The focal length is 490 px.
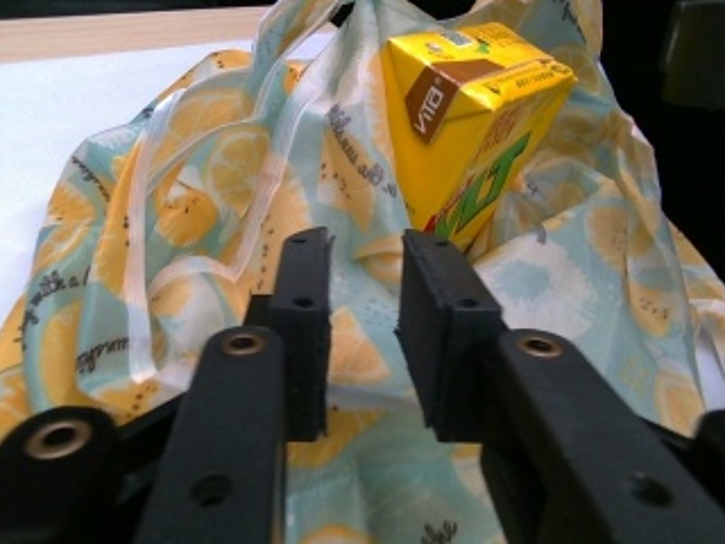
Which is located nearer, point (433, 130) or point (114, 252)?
point (114, 252)

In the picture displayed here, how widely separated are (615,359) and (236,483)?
156 mm

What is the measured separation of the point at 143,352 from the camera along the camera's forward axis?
0.116 metres

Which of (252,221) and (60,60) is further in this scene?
(60,60)

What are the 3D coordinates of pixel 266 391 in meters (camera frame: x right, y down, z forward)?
(-0.013, 0.015, 0.063)

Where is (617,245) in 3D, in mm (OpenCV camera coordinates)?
(97, -10, 192)

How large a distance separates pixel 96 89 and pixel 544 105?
236 millimetres

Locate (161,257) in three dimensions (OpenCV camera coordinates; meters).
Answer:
(-0.060, -0.004, 0.143)

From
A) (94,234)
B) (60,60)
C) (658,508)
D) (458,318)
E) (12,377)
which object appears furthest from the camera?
(60,60)

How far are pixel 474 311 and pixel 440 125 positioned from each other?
3.33 inches

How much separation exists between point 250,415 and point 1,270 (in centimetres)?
17.1

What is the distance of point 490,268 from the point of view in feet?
0.553

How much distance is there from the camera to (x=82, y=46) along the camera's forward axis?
1.038ft

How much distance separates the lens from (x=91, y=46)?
0.319 m

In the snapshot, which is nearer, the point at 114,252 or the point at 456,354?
the point at 456,354

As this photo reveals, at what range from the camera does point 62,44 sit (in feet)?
1.021

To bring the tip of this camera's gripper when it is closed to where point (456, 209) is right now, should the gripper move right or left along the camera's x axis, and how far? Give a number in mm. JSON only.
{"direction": "right", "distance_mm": 29}

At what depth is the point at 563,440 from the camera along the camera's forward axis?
0.187 ft

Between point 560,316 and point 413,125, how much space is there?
0.080 metres

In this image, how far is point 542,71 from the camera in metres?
0.166

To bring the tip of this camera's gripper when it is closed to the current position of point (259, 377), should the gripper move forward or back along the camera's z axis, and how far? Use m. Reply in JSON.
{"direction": "back", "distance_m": 0.046}

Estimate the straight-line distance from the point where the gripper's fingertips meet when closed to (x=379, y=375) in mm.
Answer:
27

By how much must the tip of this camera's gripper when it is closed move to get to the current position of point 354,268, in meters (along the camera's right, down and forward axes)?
(-0.006, -0.003, 0.036)

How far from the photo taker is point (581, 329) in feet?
0.551

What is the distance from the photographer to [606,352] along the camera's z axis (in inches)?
6.61

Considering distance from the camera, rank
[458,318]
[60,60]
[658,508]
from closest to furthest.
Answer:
[658,508]
[458,318]
[60,60]
